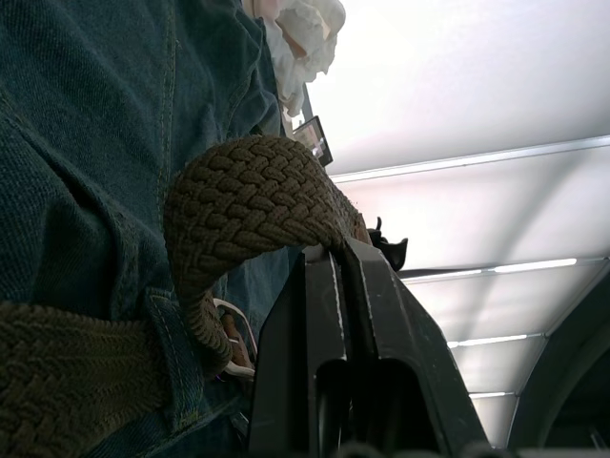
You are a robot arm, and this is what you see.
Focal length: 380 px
| the spot at (26, 217)–the spot at (313, 232) distance (cm) | 7 |
| the spot at (61, 321) to the spot at (79, 113) dist (cm) | 8 |
| depth of the spot at (30, 98) (cm) | 11 |
| the spot at (26, 217) depth from viewpoint (cm) | 9 |
| the spot at (313, 232) z-depth (cm) | 8 |
| distance between the spot at (367, 361) and the spot at (157, 344) (cm) | 9 |
| camera range to the spot at (157, 344) (cm) | 13 |
| depth gap the spot at (79, 113) vs the spot at (61, 321) (cm) | 4 |
